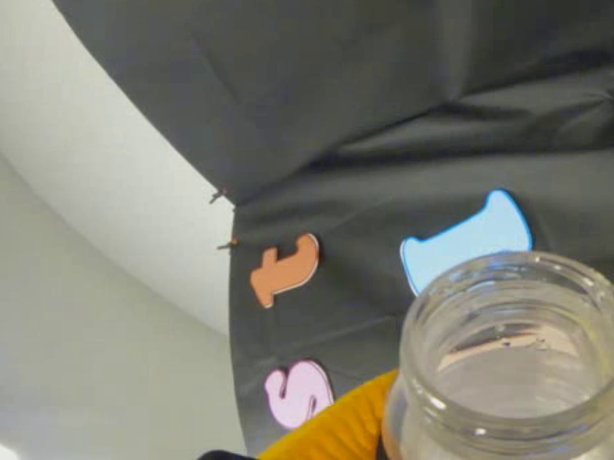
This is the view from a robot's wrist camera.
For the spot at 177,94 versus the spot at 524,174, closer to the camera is the spot at 524,174.
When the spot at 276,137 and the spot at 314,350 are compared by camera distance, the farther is the spot at 276,137.
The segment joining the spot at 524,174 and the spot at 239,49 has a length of 0.87 m.
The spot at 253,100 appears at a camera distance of 1.31 m.
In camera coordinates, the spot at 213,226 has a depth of 2.21 m.
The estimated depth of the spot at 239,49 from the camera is 1.15 m.
